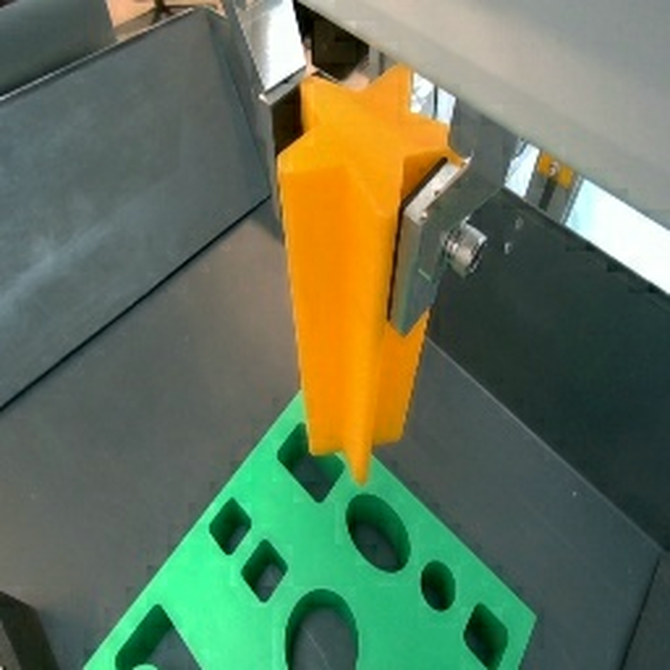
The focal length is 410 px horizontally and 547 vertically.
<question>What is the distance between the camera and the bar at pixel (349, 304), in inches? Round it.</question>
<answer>6 inches</answer>
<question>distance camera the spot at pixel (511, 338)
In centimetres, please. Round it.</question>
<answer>39 centimetres</answer>
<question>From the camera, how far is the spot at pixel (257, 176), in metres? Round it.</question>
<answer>0.58 metres</answer>
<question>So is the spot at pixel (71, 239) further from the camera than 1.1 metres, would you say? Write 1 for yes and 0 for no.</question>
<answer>0</answer>
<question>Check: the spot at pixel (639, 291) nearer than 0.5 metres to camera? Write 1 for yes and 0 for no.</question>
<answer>1</answer>
